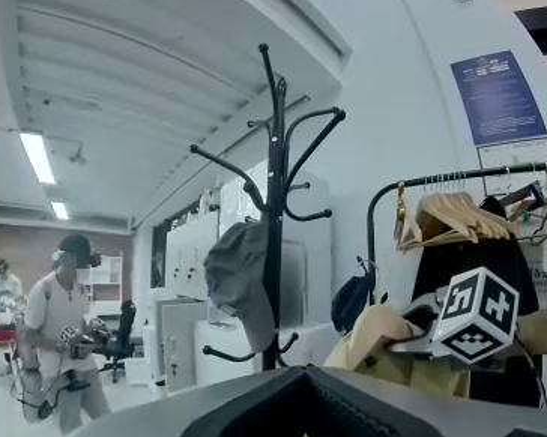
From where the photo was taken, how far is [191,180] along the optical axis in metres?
2.88

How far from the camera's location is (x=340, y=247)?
3.596 ft

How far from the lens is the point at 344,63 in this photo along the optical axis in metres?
1.34

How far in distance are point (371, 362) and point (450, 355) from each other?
0.12 metres

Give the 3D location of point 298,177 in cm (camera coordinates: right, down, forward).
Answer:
(10.3, -17.4, 96.4)

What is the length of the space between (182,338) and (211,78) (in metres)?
1.76

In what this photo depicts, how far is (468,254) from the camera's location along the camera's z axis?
0.53 metres

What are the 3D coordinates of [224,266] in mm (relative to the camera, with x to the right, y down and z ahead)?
(-103, 98, 464)

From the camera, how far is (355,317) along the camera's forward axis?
0.62 m

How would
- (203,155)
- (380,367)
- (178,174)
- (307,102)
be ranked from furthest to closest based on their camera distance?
(178,174) > (307,102) > (203,155) > (380,367)

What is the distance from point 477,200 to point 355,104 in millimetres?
848

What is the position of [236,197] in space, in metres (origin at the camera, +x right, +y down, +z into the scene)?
(-0.172, -0.100, 1.076)

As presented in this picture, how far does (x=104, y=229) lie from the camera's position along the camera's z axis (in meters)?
4.29

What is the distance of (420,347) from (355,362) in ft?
0.31

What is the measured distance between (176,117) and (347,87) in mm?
1586

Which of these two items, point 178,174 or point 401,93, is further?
point 178,174

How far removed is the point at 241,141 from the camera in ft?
7.01

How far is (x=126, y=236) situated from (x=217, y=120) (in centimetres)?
377.2

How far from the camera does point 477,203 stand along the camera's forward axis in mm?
663

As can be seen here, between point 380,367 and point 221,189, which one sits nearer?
point 380,367

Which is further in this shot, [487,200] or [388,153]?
[388,153]

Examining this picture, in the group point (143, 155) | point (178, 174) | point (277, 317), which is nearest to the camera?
point (277, 317)

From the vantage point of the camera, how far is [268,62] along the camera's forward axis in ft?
1.57
